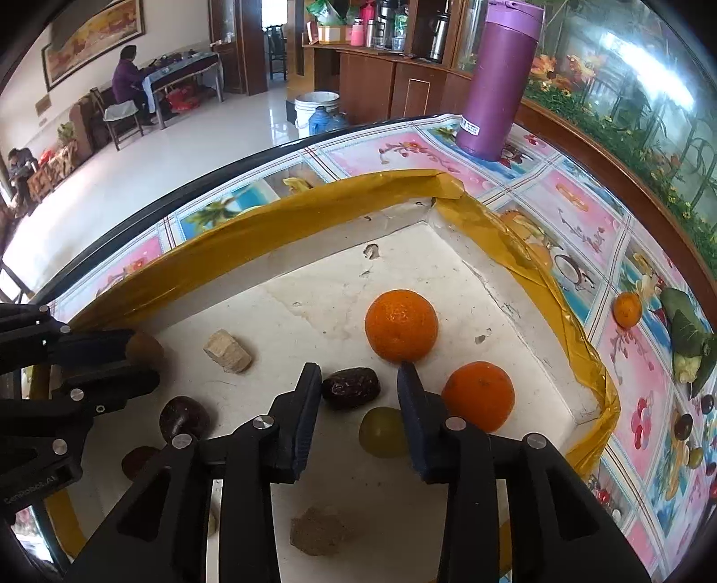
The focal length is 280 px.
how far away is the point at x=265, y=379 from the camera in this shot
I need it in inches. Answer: Roughly 5.1 in.
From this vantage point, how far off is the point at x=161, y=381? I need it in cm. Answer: It's roughly 12.1 cm from the lens.
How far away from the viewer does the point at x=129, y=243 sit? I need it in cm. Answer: Approximately 17.6 cm.
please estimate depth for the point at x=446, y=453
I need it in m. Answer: The depth is 0.069 m.
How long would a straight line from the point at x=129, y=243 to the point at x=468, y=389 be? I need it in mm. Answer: It comes to 270 mm.
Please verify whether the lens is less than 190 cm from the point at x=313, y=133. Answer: yes
